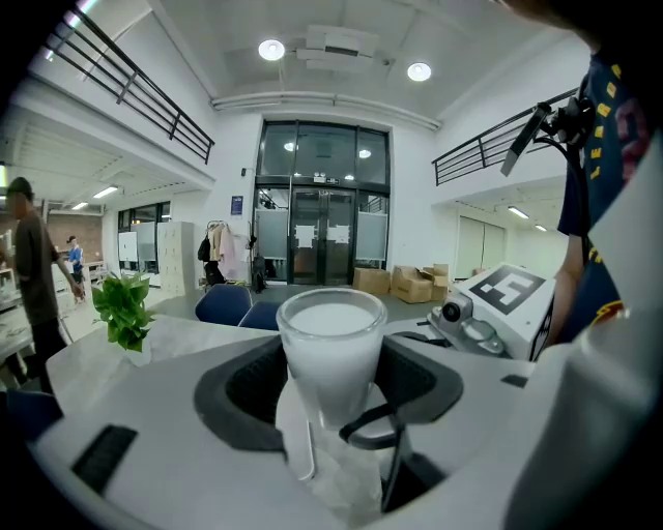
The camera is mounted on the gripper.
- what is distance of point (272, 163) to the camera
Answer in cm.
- 351.4 cm
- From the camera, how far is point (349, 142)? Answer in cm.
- 368.4 cm
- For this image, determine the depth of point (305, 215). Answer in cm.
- 377.5 cm
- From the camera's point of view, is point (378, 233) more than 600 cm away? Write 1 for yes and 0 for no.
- 0
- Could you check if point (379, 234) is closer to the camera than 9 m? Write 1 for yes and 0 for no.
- 1
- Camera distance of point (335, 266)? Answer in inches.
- 158.4 in
